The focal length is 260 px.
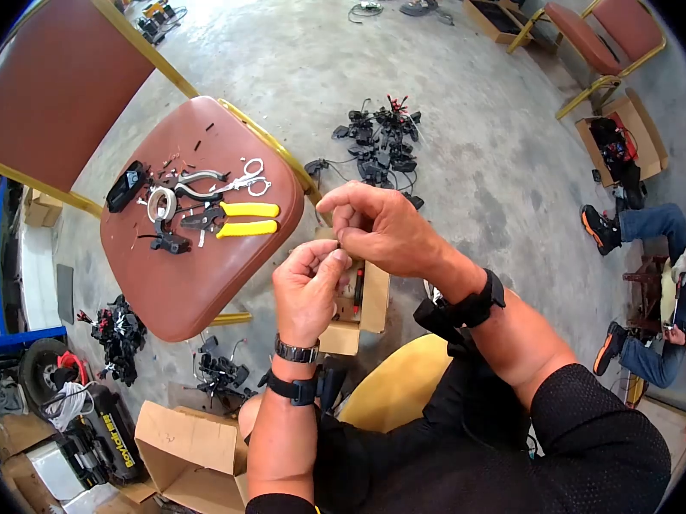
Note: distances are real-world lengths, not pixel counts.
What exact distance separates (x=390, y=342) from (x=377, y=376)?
0.844 feet

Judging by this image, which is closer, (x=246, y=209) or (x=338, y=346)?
(x=246, y=209)

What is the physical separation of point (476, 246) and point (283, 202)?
0.682 m

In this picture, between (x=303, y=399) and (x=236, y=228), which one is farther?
(x=236, y=228)

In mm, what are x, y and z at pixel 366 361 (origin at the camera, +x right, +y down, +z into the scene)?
(75, 326, 777)

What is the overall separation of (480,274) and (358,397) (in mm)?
418

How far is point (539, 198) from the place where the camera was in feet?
2.571

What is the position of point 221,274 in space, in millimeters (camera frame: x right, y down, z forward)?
(-179, 25, 359)

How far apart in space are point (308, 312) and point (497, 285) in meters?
0.209

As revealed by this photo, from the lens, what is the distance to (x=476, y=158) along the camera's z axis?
807 mm

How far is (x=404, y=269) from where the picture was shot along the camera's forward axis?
254mm

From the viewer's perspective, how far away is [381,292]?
25.53 inches

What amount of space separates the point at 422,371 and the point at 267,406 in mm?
350

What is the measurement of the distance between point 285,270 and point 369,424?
422 millimetres

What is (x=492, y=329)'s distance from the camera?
0.251 m

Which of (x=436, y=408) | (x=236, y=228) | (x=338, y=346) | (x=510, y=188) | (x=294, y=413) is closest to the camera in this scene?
(x=294, y=413)

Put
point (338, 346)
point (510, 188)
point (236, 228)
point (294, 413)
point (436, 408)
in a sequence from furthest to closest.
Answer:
point (510, 188)
point (338, 346)
point (436, 408)
point (236, 228)
point (294, 413)

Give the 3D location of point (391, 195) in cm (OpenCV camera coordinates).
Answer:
(4.7, -5.9, 24.6)

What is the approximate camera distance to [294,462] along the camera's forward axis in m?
0.252

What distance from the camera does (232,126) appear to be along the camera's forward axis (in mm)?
376

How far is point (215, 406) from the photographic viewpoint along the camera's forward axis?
2.465 feet

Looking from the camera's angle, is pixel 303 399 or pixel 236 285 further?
pixel 236 285

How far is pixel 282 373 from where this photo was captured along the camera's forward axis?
27.7 centimetres
